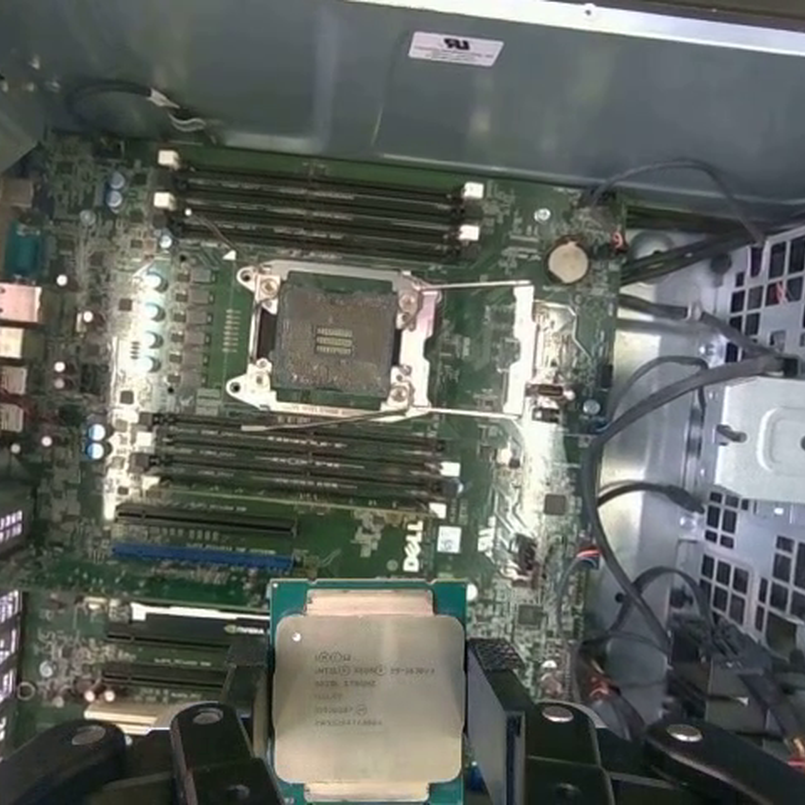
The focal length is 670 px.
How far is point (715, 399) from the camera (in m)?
0.266
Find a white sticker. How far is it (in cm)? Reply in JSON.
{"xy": [451, 47], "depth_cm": 22.6}
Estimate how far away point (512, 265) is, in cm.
34.0
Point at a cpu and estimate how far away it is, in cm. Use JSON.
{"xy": [368, 701], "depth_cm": 14.6}
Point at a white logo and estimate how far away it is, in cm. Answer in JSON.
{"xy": [415, 544], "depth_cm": 34.3}
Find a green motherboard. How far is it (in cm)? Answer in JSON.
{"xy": [498, 487], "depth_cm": 34.3}
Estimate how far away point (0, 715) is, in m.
0.320
